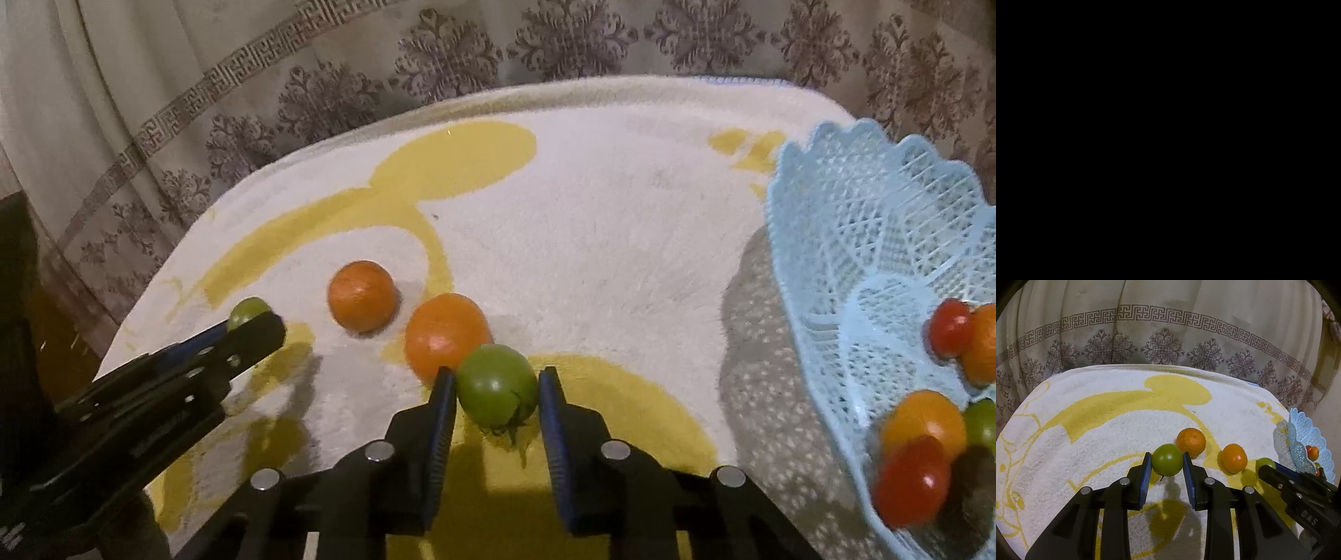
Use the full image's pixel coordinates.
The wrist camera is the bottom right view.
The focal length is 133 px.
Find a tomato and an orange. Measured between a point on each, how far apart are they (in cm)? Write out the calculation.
Tomato: at (1167, 463), depth ~ 10.7 cm
Orange: at (1191, 442), depth ~ 15.8 cm
Difference in the image plane ~ 3.1 cm
Depth difference = 15.8 - 10.7 = 5.1 cm
Total distance = sqrt(difference in the image plane**2 + depth difference**2) = sqrt(3.1**2 + 5.1**2) = 6.0 cm
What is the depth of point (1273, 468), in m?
0.108
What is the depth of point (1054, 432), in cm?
15.0
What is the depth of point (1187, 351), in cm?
38.4
